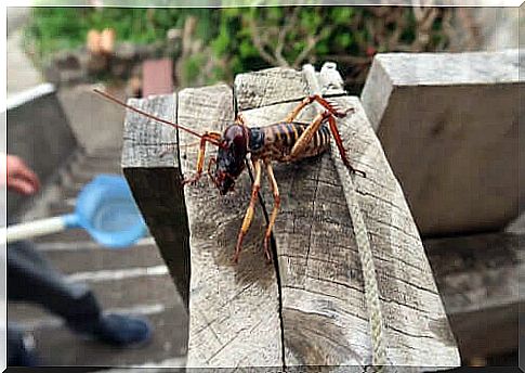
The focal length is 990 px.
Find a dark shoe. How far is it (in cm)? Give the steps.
Position in the image: (117, 330)
Endpoints: (69, 325), (151, 332)
Apparent size = sqrt((151 - 69)^2 + (332 - 325)^2) = 82 px
True size ≈ 26.0 cm
Depth = focal length * true size / apparent size = 990 * 26.0 / 82 = 313.9 cm
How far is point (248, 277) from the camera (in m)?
1.606
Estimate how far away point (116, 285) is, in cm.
333.2
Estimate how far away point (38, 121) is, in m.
3.673
